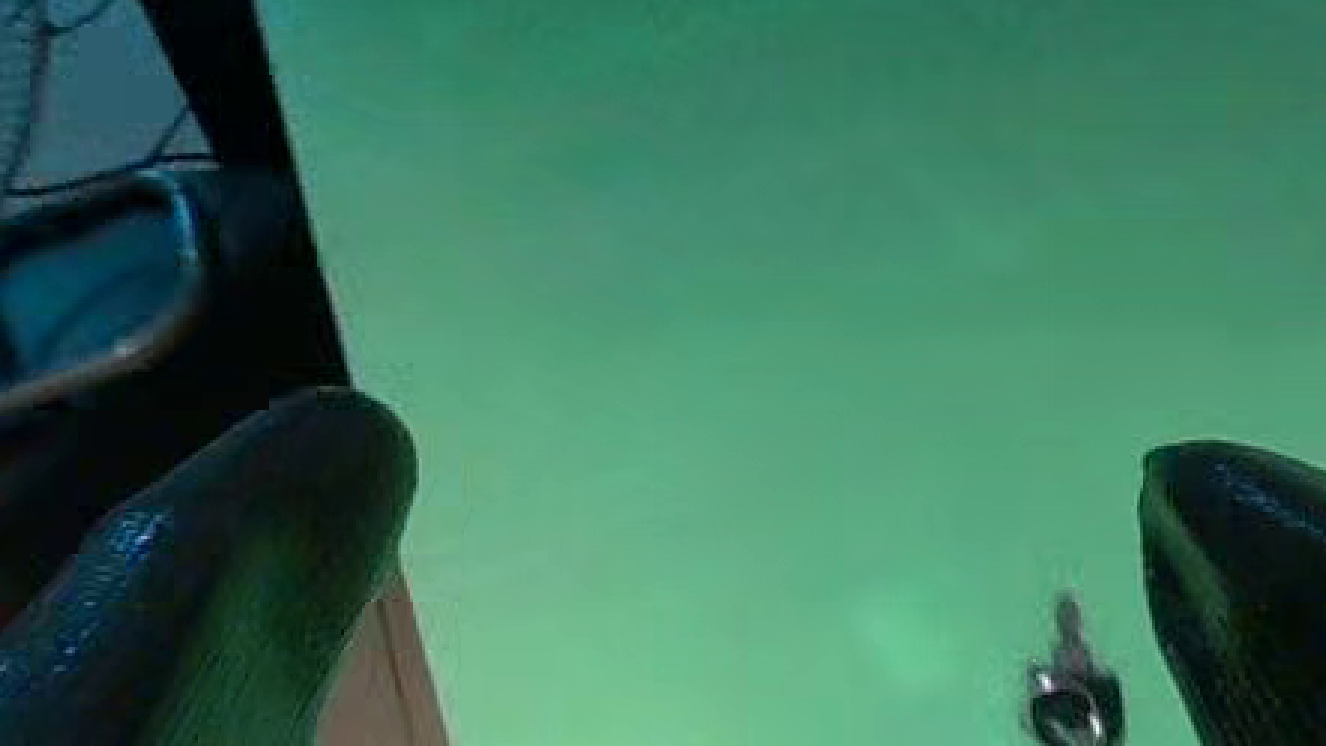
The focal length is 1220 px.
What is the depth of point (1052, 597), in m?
0.294
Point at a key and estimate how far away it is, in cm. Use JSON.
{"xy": [1073, 699], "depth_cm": 27.2}
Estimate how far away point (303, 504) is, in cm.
8.5
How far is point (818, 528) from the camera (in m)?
0.317
